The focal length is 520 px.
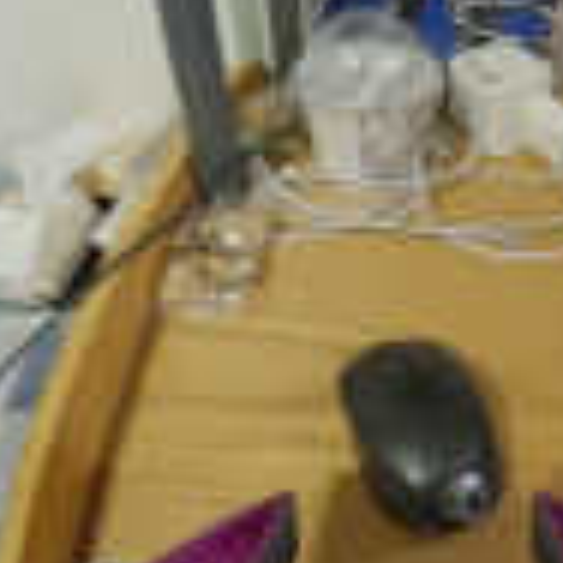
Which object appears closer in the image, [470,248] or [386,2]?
[470,248]

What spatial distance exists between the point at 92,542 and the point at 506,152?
37.4cm

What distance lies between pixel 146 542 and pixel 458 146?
0.34 metres

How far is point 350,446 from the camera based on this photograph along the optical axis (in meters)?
0.24

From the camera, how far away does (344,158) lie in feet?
1.07

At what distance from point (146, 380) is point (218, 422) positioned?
5.4 centimetres

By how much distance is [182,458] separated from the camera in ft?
0.84

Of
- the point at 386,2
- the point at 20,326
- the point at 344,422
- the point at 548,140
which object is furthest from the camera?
the point at 20,326

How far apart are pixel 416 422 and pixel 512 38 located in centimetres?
31.2

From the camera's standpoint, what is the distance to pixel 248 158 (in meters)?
0.34

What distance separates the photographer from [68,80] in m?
0.59

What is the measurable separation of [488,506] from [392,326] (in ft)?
0.39

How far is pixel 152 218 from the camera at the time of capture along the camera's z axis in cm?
31.4

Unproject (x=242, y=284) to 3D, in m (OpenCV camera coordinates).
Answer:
(-0.023, 0.002, 0.304)

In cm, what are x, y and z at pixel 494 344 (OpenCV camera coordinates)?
(11.3, 3.4, 26.3)

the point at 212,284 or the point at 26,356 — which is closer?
the point at 212,284

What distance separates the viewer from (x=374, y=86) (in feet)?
0.96

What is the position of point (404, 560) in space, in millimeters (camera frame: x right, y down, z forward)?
(48, 123, 203)

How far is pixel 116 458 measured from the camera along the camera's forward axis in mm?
263

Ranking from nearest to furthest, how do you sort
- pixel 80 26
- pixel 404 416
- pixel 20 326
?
pixel 404 416, pixel 20 326, pixel 80 26

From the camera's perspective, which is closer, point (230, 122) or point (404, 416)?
point (404, 416)

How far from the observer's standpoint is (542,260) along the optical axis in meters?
0.29

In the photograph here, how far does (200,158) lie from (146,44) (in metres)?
0.28
